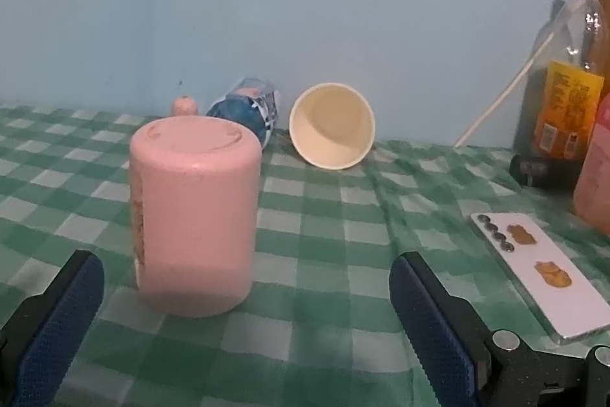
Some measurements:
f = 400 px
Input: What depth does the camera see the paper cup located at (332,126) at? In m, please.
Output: Approx. 0.442 m.
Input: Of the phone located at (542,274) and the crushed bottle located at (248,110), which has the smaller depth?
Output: The phone.
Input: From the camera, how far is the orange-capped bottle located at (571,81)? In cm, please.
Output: Approx. 36.1 cm.
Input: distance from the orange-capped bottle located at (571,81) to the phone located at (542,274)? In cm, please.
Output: Approx. 28.0 cm.
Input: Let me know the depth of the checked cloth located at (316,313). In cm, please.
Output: Approx. 21.3 cm.
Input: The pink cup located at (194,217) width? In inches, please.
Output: Approx. 2.5 in.
